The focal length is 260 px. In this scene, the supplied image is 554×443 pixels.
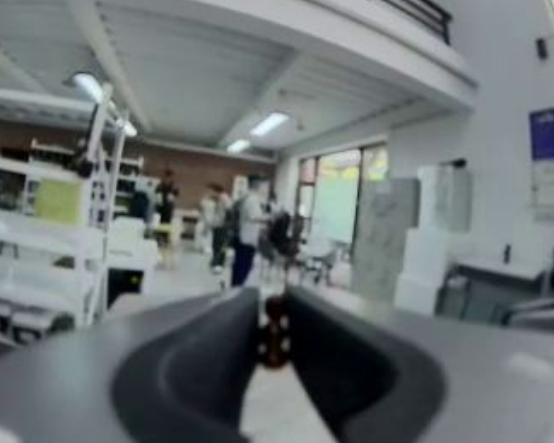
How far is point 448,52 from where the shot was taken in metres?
1.844

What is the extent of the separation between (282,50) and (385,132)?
6.826 feet

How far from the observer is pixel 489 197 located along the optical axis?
213.3cm

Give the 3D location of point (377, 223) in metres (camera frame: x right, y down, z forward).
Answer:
(1.214, 0.047, 3.058)

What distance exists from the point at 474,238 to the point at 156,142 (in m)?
5.497

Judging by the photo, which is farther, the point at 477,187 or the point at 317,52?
the point at 477,187

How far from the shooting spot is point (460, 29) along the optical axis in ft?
6.964

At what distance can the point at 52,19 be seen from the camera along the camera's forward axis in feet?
4.787

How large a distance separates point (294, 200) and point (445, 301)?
3206 millimetres

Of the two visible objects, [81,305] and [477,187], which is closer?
[81,305]

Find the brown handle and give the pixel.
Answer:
(272, 334)

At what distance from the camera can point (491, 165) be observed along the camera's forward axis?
208.5 centimetres

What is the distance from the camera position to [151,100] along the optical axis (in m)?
3.599

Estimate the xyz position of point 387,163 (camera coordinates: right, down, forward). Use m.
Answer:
(1.612, -0.799, 3.503)

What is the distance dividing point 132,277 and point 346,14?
9.643 ft

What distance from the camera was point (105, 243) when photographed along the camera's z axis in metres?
1.775

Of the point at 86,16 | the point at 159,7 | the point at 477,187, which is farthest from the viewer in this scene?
the point at 477,187

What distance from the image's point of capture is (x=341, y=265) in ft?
14.902
